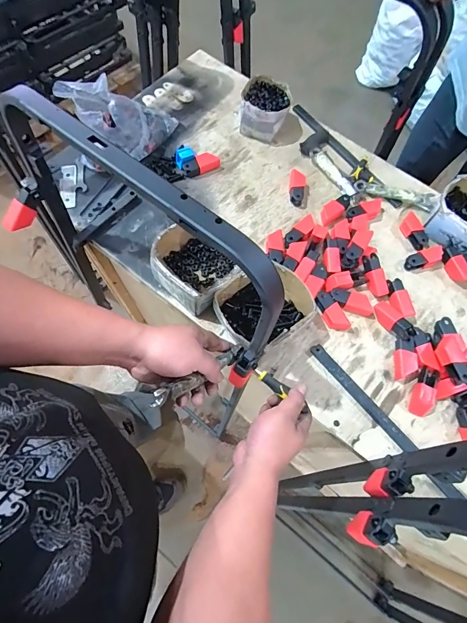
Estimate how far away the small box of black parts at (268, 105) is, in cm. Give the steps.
Edges: (264, 76), (265, 143)
True size ≈ 16.3 cm
Apparent size = √((265 - 264)² + (143 - 76)²) = 67 px
Focal length ≈ 350 px
Distance from the camera = focal length × true size / apparent size = 350 × 16.3 / 67 = 85.1 cm
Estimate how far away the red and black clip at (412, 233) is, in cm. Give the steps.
Edges: (405, 215), (426, 247)
True size ≈ 8.4 cm
Apparent size = √((426 - 405)² + (247 - 215)²) = 38 px
Distance from the camera = focal length × true size / apparent size = 350 × 8.4 / 38 = 77.4 cm
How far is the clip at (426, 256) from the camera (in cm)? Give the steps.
Edges: (403, 265), (443, 253)
True size ≈ 8.8 cm
Apparent size = √((443 - 403)² + (265 - 253)²) = 42 px
Distance from the camera = focal length × true size / apparent size = 350 × 8.8 / 42 = 73.3 cm
